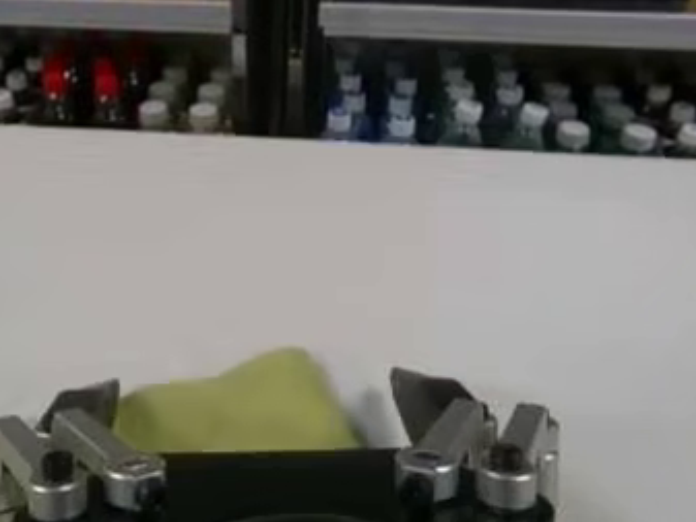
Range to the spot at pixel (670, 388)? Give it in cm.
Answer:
Approx. 25.1 centimetres
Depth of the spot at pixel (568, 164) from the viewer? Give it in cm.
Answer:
Approx. 37.0 centimetres
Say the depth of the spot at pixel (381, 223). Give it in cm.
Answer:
Approx. 31.6 centimetres
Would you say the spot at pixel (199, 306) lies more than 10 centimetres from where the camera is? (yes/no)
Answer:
Yes
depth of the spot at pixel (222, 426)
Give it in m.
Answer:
Approx. 0.234 metres
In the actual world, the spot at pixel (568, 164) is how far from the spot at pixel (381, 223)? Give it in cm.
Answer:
Approx. 11.7 centimetres
